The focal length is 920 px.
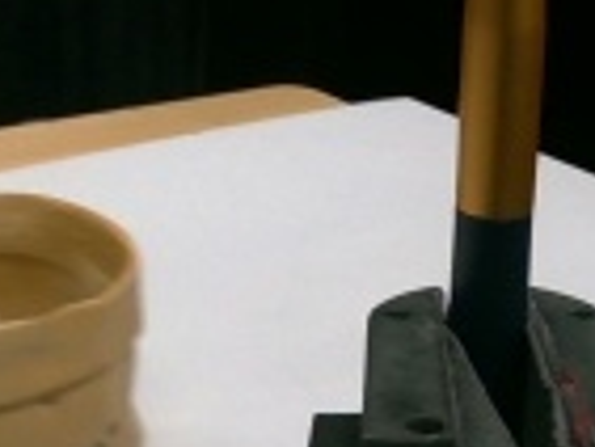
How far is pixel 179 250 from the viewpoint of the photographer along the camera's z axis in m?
0.404

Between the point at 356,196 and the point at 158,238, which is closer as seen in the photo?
the point at 158,238

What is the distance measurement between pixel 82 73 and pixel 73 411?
2.209 meters

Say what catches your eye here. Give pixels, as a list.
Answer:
- makeup brush (500,90)

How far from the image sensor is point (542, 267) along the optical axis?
43.8 cm

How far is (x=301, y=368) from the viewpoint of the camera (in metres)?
0.330

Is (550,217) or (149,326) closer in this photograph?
(149,326)

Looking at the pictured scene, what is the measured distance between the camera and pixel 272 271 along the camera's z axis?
0.396m

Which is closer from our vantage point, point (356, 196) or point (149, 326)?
point (149, 326)

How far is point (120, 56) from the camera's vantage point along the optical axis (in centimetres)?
239.5

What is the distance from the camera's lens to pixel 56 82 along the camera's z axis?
2294 mm

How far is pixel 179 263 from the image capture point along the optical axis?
1.290ft

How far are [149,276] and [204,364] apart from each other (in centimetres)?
6.6

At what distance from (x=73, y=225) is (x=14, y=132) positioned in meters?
0.331

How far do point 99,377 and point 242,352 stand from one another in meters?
0.126

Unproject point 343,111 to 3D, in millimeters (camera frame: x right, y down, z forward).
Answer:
(32, -73, 618)

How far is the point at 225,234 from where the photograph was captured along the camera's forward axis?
42.4 centimetres

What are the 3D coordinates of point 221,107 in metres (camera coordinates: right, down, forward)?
(-0.050, -0.078, 0.650)
